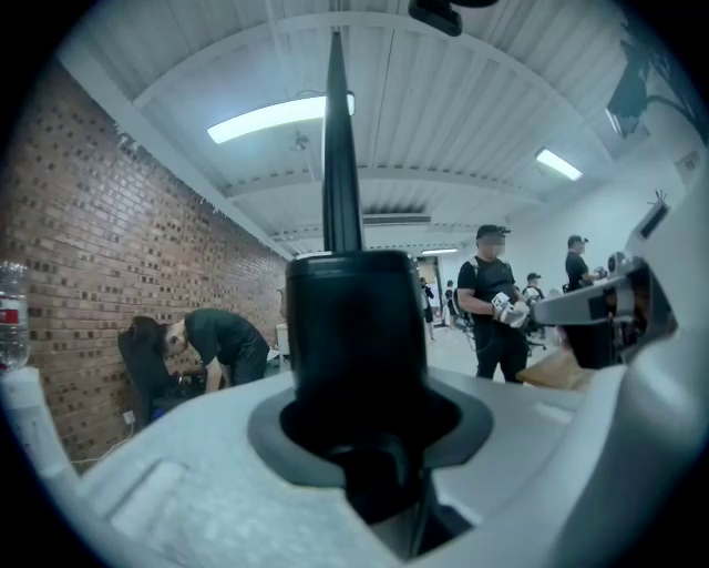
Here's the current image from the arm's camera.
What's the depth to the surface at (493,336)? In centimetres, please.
92.7 cm
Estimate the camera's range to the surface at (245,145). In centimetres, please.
114.8 cm
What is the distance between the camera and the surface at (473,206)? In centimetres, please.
257.1 cm
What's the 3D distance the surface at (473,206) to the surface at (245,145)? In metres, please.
3.516 m
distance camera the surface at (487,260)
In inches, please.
39.9 in
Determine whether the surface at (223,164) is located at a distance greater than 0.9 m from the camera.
yes
